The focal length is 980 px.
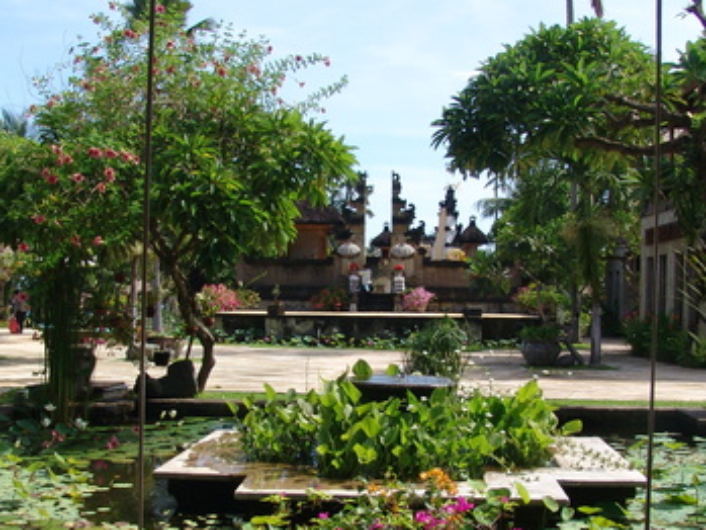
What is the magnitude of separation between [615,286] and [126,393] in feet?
58.7

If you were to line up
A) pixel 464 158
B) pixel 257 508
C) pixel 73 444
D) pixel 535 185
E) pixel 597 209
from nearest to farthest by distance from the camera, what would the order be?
1. pixel 257 508
2. pixel 73 444
3. pixel 464 158
4. pixel 597 209
5. pixel 535 185

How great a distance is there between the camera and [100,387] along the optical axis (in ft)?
31.8

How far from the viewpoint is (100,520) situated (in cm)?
495

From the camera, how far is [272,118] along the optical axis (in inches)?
355

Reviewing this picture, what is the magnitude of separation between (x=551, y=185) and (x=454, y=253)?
10688mm

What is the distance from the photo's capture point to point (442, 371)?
9.23 m

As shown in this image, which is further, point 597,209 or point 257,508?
point 597,209

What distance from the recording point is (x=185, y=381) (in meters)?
9.17

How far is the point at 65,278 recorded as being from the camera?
8.24 meters

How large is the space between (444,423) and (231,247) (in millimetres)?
3509

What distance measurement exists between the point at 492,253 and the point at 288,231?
11861mm

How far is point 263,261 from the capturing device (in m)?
26.8

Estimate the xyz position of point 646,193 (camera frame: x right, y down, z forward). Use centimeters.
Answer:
(415, -101, 1400)

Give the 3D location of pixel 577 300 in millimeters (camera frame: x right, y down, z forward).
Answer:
(3924, 624, 17153)

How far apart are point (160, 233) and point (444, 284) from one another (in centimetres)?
1905

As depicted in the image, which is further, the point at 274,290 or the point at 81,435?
the point at 274,290

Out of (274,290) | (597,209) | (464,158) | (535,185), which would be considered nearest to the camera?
(464,158)

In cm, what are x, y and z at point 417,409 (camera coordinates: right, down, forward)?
(36, 81, 547)

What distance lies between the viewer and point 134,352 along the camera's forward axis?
11.1 metres

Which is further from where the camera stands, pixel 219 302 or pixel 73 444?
pixel 219 302

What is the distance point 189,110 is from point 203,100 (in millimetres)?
235

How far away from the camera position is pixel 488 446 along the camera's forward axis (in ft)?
16.7
